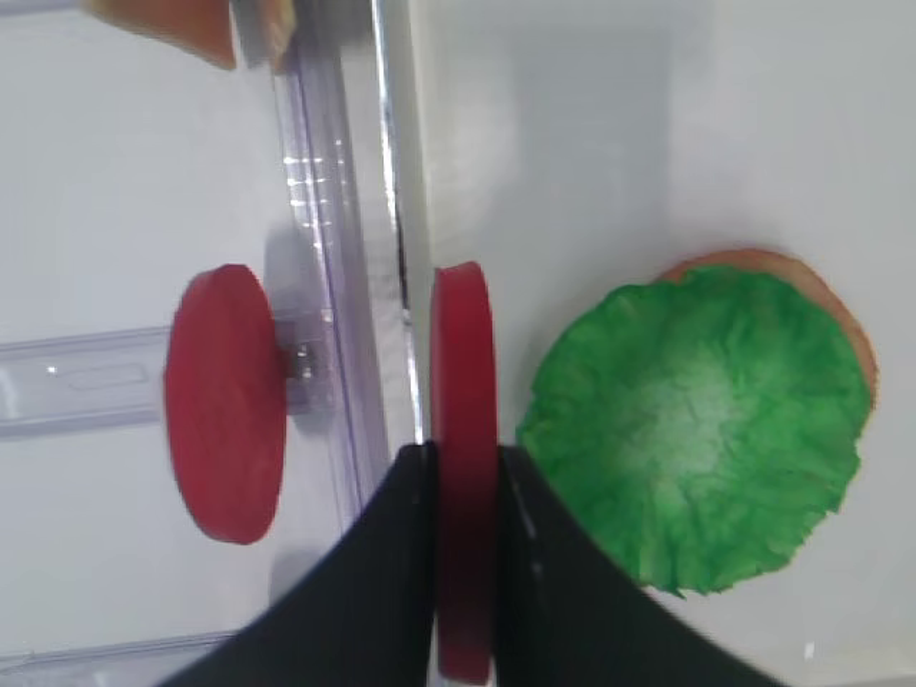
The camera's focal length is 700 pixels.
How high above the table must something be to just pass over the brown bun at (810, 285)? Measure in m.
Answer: 0.018 m
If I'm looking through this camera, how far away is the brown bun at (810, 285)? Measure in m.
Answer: 0.228 m
